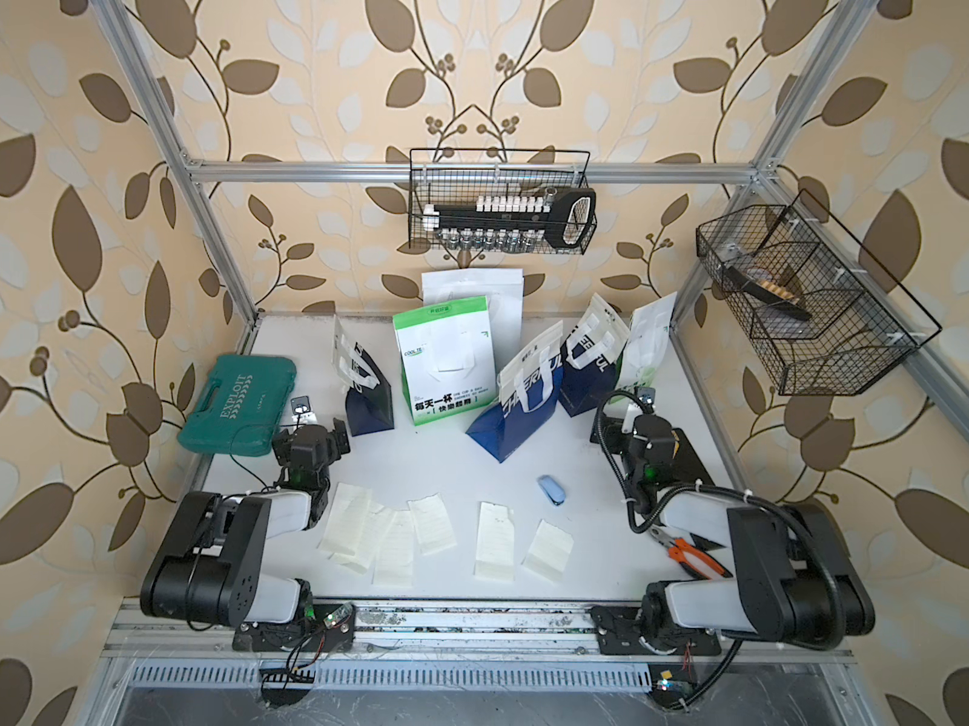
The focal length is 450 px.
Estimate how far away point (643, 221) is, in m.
1.039
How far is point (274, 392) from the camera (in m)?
1.009
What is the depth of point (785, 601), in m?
0.425
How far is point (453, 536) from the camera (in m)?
0.854
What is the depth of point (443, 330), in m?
0.907
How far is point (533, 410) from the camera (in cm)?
90.8
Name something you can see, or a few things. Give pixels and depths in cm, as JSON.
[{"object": "object in right basket", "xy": [762, 284], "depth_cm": 76.0}]
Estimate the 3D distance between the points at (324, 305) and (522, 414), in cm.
66.8
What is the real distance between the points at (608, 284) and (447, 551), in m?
0.794
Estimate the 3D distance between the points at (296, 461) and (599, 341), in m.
0.624
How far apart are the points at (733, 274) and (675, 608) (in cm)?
54.6
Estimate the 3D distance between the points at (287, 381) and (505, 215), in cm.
61.2
